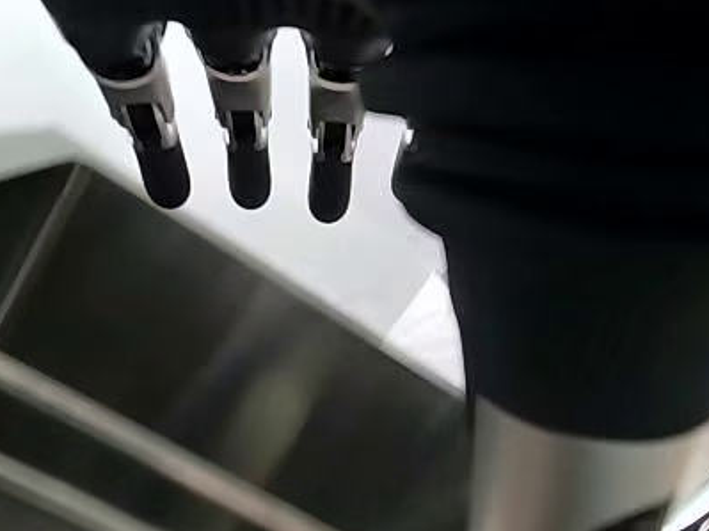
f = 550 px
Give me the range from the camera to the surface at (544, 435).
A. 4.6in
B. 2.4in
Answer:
B. 2.4in
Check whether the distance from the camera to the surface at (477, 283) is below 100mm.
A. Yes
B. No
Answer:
A. Yes
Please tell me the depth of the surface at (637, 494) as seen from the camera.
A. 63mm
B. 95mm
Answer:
A. 63mm
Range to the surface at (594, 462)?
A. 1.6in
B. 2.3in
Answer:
B. 2.3in
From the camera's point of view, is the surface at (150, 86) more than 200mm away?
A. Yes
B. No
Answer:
B. No
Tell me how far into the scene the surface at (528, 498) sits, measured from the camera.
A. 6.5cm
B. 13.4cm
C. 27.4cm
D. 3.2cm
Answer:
A. 6.5cm
